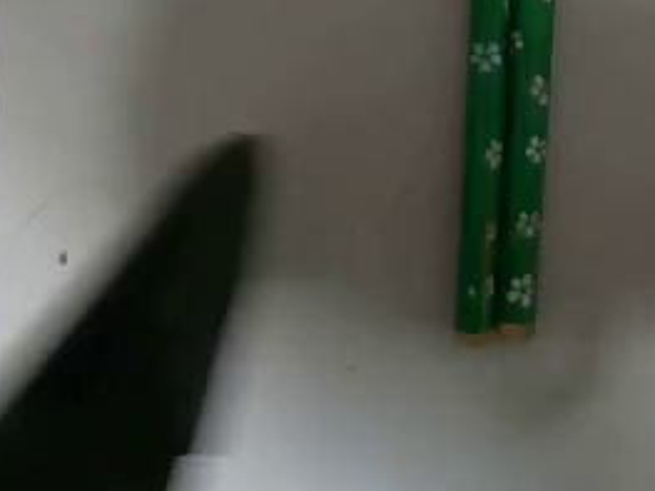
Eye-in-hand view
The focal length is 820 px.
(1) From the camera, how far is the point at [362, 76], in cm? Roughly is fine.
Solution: 14
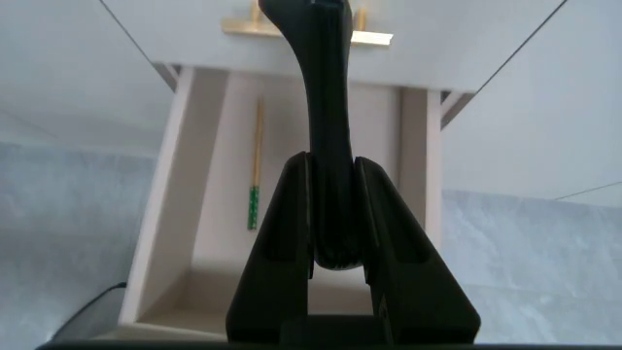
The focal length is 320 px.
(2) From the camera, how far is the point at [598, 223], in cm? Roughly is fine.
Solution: 82
